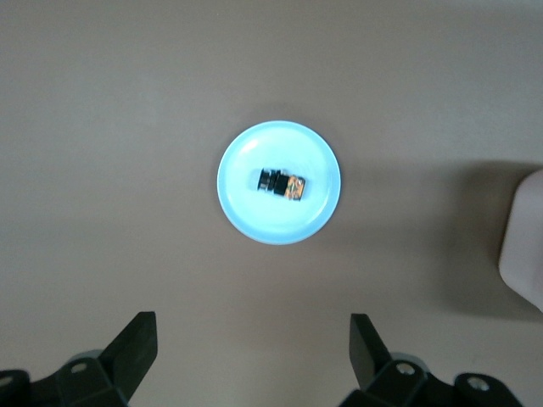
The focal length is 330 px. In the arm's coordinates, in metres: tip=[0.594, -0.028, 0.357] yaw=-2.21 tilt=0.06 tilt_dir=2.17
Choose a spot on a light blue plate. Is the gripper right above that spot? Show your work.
Light blue plate: at (272, 220)
Spot straight below the gripper: (271, 214)
Error right in the image ≈ 0.002 m
Error up in the image ≈ -0.009 m
Image right, in the arm's axes = (cos(yaw), sin(yaw)) = (cos(-2.21), sin(-2.21)) = (-0.597, -0.803)
Image up, in the arm's axes = (-sin(yaw), cos(yaw)) = (0.803, -0.597)
Move = error right * image right + error up * image up = 0.002 * (-0.597, -0.803) + (-0.009) * (0.803, -0.597) = (-0.008, 0.004) m
Goal = tip + move = (0.594, -0.028) + (-0.008, 0.004) = (0.586, -0.024) m
Length of the move = sqrt((-0.008)^2 + 0.004^2) = 0.009 m
Lined up (within 0.02 m)? 0.009 < 0.02, so yes
